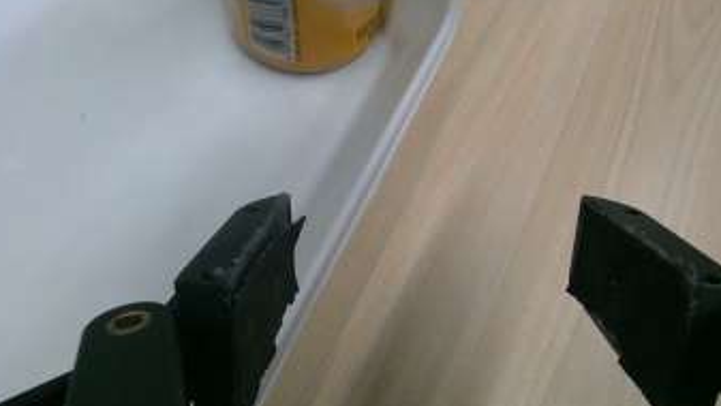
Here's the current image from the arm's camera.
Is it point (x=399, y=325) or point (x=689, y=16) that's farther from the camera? point (x=689, y=16)
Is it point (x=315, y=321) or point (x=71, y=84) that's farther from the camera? point (x=71, y=84)
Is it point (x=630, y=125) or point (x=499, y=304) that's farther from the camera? point (x=630, y=125)
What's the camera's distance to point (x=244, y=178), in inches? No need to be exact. 6 inches
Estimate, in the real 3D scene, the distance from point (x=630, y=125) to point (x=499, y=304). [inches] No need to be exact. 4 inches
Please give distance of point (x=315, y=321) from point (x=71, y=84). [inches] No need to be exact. 5 inches
